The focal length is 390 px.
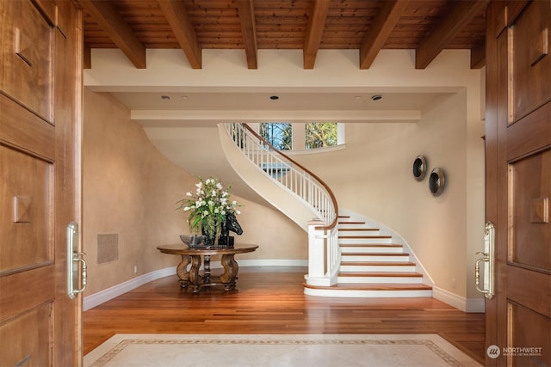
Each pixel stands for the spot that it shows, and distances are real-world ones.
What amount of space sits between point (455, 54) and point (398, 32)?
958mm

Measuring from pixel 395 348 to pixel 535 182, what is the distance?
2.50m

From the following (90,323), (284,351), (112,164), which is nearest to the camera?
(284,351)

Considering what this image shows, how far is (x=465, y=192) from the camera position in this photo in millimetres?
4766

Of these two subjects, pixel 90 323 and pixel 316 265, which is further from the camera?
pixel 316 265

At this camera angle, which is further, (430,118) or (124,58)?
(430,118)

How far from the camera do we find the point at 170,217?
25.6 ft

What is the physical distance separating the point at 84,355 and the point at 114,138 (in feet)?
10.6

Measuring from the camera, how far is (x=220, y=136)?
277 inches

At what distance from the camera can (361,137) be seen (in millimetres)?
8586

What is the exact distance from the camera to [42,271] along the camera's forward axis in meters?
1.45

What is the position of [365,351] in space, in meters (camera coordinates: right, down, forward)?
(0.78, 1.45, 3.36)

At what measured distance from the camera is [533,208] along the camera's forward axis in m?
1.43

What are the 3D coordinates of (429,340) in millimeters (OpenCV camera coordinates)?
(1448, 1485, 3670)

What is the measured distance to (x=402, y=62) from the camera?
14.9ft

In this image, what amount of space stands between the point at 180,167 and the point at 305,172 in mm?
2560

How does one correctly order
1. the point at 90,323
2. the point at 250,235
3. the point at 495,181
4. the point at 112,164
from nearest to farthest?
the point at 495,181
the point at 90,323
the point at 112,164
the point at 250,235

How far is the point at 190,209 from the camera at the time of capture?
592cm

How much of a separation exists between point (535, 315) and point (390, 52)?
3.73m

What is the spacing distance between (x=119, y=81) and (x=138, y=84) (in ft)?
0.74

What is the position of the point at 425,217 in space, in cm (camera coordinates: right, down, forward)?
(228, 51, 590)

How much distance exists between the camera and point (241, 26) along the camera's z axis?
3645 millimetres

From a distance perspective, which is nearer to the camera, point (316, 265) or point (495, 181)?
point (495, 181)
